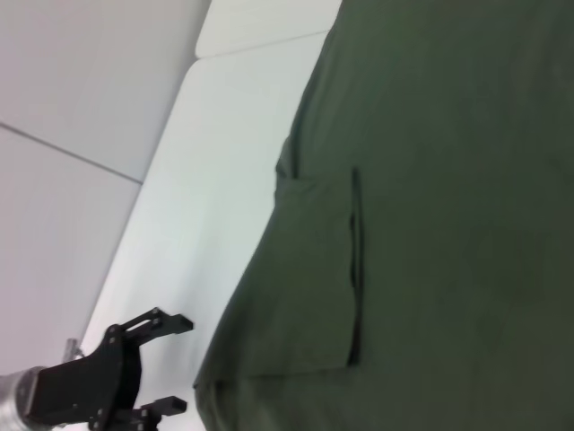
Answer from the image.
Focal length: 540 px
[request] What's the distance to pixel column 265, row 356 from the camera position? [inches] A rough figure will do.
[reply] 20 inches
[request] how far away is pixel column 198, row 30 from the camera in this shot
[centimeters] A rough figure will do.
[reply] 87 centimeters
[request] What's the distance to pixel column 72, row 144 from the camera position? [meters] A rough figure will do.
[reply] 0.78 meters
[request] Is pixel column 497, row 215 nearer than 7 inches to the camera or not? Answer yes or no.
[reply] no
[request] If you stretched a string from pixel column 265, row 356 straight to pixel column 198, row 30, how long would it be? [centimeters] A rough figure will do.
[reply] 58 centimeters
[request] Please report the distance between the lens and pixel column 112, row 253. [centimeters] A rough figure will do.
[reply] 83 centimeters
